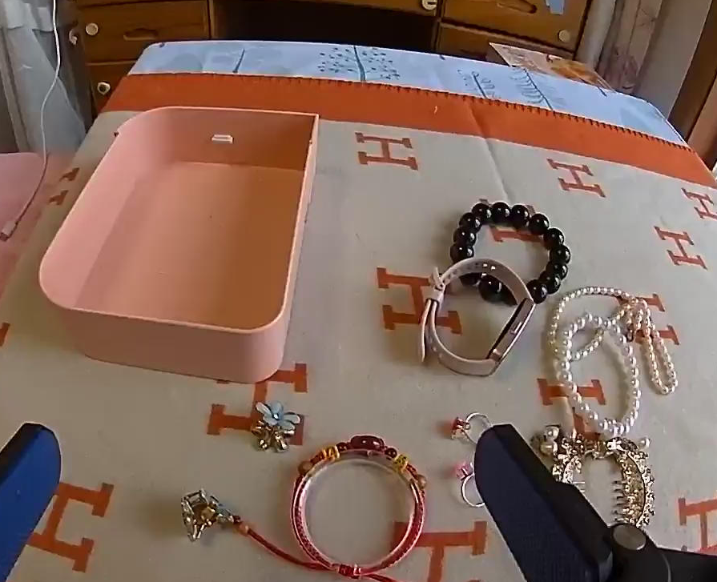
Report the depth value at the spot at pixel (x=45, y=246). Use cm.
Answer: approx. 27.4 cm
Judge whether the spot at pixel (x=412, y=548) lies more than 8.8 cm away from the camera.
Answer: yes
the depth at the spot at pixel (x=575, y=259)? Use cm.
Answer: approx. 33.2 cm
